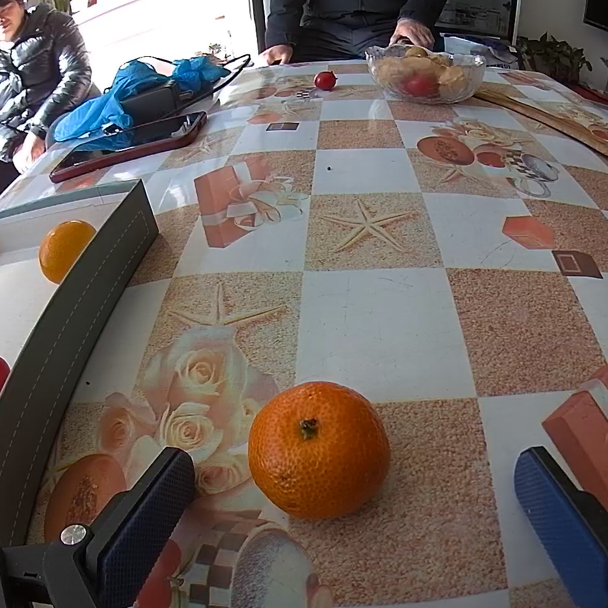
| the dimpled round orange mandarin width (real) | 3.6cm |
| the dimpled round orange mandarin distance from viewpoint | 8.8cm |
